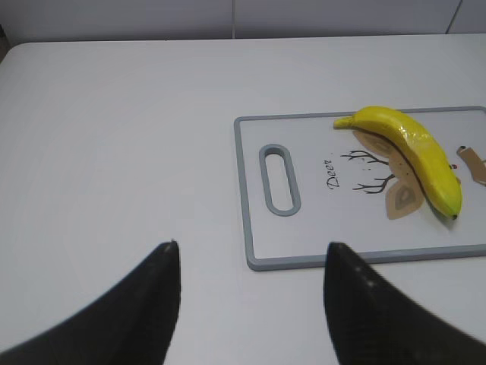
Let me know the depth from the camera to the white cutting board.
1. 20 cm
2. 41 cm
2
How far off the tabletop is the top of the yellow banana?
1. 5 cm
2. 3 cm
2
